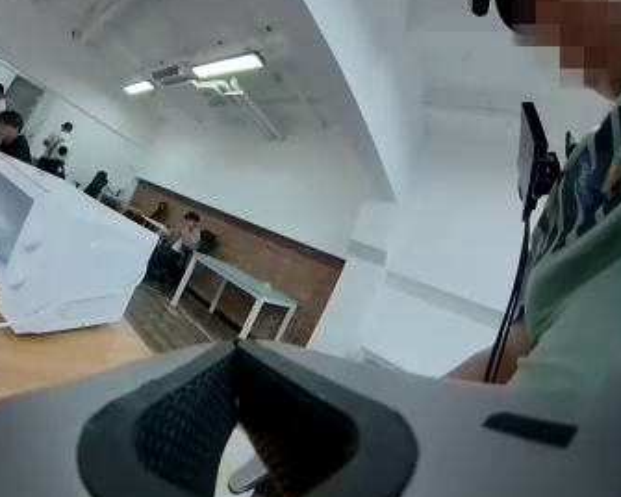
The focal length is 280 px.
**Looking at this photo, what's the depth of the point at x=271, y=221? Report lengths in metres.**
3.729 m.

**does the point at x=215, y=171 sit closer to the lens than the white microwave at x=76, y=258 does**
No.

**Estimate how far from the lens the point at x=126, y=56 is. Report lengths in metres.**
3.753 m.

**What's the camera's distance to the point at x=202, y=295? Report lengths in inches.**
153.9 in.

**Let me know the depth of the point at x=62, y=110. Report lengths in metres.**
3.712 m.

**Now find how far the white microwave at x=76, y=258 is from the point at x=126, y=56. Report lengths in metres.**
5.805 m.

